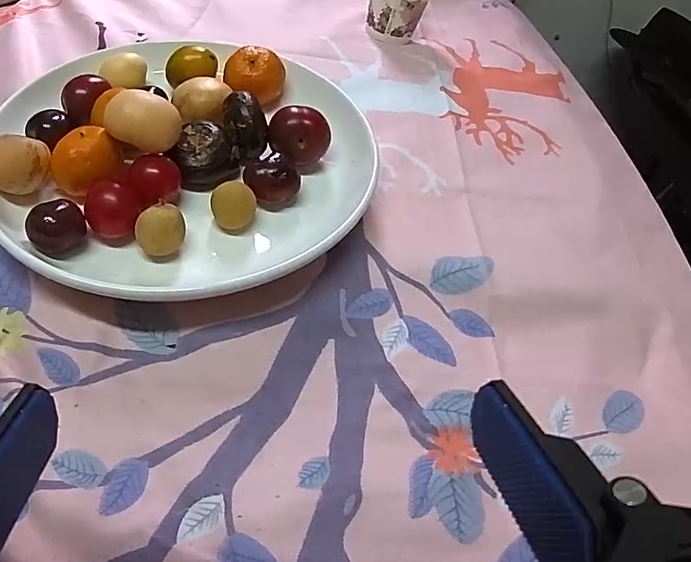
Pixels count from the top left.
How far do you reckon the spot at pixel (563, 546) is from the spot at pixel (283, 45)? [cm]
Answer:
47.9cm
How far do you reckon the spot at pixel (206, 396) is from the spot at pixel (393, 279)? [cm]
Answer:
12.2cm
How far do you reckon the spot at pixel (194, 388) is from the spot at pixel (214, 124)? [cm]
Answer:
16.8cm
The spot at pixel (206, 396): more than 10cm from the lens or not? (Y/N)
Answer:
Y
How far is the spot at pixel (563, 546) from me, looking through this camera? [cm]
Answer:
7.3cm
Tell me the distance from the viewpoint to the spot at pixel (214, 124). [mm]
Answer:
296mm
